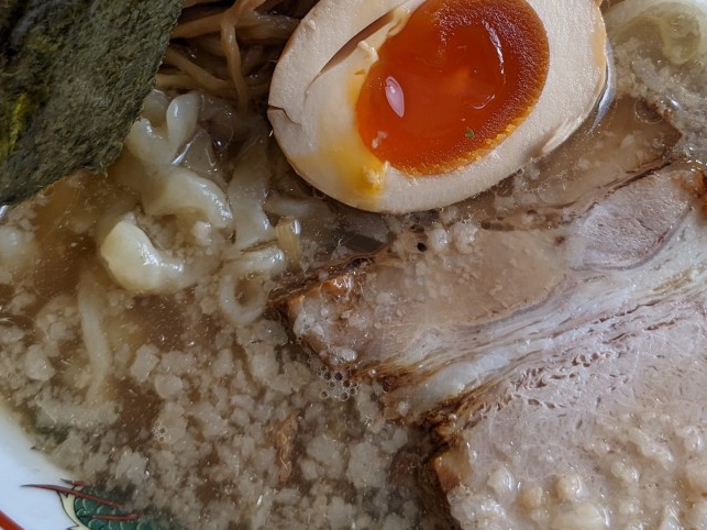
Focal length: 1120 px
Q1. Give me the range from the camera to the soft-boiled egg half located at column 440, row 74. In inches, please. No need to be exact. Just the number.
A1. 7

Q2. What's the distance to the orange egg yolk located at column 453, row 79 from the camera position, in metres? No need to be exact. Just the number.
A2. 0.18

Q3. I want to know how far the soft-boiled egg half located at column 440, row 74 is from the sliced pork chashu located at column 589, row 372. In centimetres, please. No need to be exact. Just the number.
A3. 5

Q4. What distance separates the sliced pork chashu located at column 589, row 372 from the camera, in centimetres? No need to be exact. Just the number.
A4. 17

